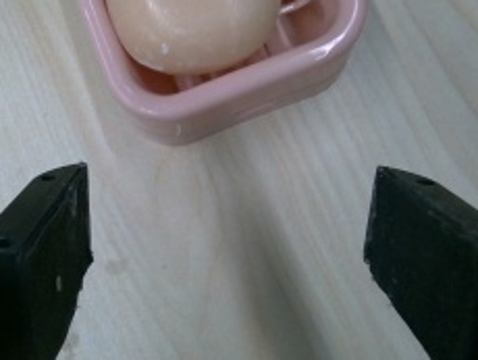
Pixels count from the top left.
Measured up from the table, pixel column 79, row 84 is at 0.000 meters.
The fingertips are 0.054 meters off the table.
